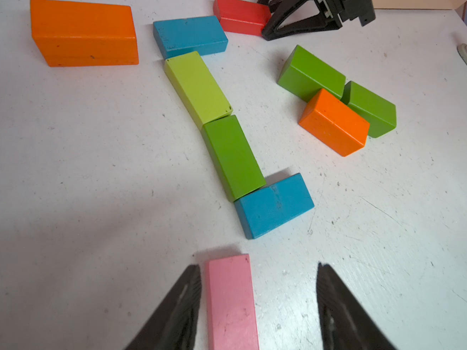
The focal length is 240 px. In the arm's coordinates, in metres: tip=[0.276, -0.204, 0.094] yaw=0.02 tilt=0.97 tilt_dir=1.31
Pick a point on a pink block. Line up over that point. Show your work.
Pink block: at (230, 302)
Where the gripper would land: (217, 273)
Error right in the image ~ 0.010 m
Error up in the image ~ -0.015 m
Image right, in the arm's axes = (cos(yaw), sin(yaw)) = (cos(0.02), sin(0.02)) = (1.000, 0.020)
Image up, in the arm's axes = (-sin(yaw), cos(yaw)) = (-0.020, 1.000)
Move = error right * image right + error up * image up = 0.010 * (1.000, 0.020) + (-0.015) * (-0.020, 1.000) = (0.010, -0.015) m
Goal = tip + move = (0.276, -0.204) + (0.010, -0.015) = (0.286, -0.219) m
Length of the move = sqrt(0.010**2 + (-0.015)**2) = 0.018 m
Lined up already (within 0.02 m)? 0.018 < 0.02, so yes
